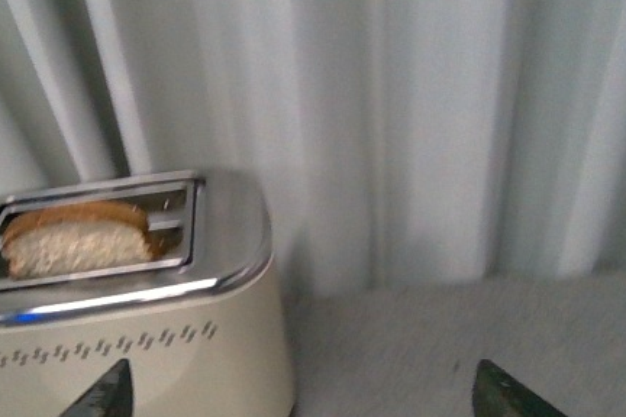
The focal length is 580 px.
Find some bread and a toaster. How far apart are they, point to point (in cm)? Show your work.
Bread: pixel (78, 238), depth ≈ 35.5 cm
Toaster: pixel (10, 346), depth ≈ 35.5 cm
Offset in the image plane ≈ 7.9 cm
Depth offset = 35.5 − 35.5 = 0.0 cm
Straight-line distance = √(offset in the image plane² + depth offset²) = √(7.9² + 0.0²) = 7.9 cm
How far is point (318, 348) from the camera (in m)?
0.534
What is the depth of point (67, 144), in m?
0.499
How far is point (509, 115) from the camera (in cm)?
49.9
